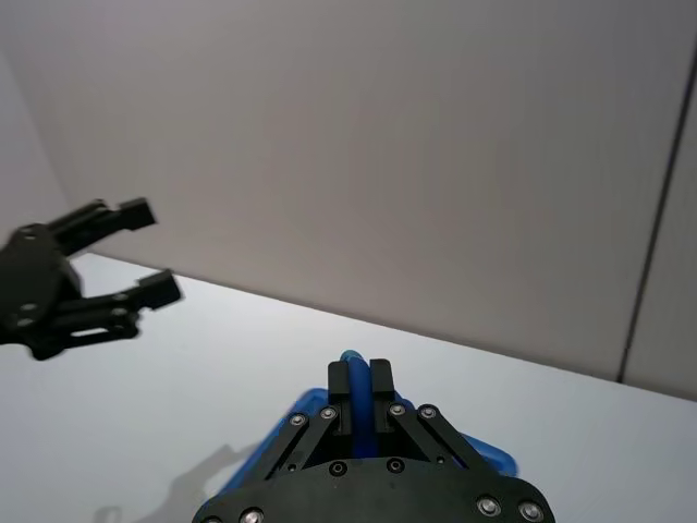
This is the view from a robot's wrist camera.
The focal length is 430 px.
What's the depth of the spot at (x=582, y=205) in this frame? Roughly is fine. 38 centimeters
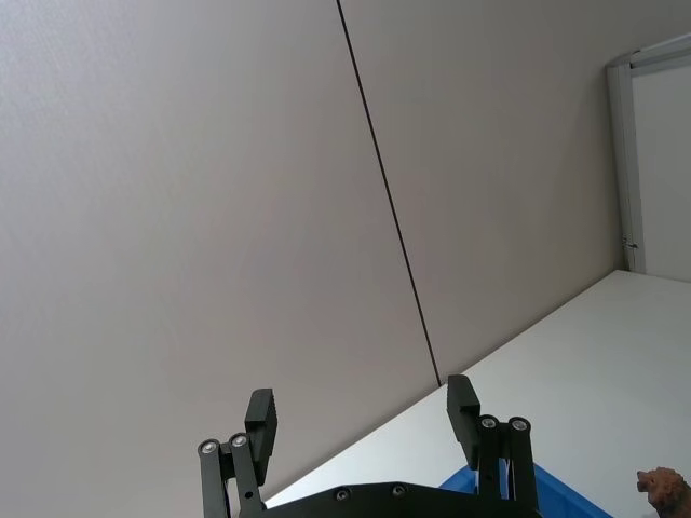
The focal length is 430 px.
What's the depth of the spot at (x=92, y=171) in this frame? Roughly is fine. 37 centimeters
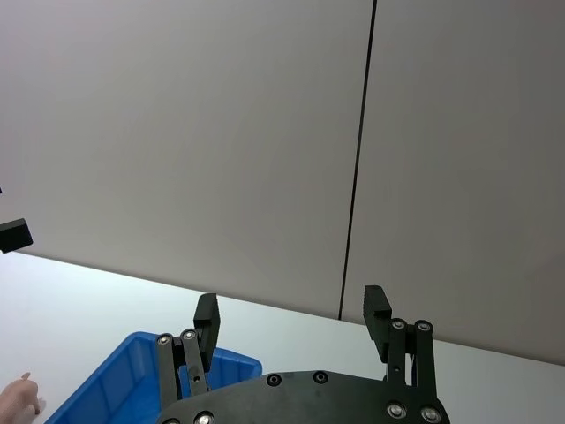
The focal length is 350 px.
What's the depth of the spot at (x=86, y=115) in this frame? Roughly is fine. 57 centimeters
